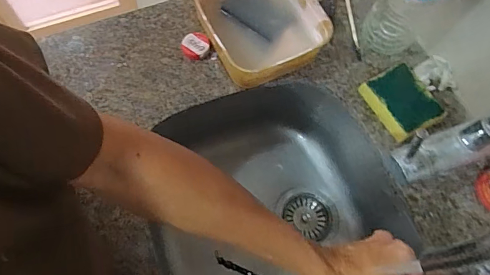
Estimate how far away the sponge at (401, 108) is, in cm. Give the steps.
Edges: (383, 72), (427, 130)
Physical span ~ 10.2 cm
Span in pixels = sqrt((427 - 383)**2 + (130 - 72)**2) = 73 px
Focal length ~ 390 px
Depth = focal length * physical span / span in pixels = 390 * 10.2 / 73 = 54.5 cm
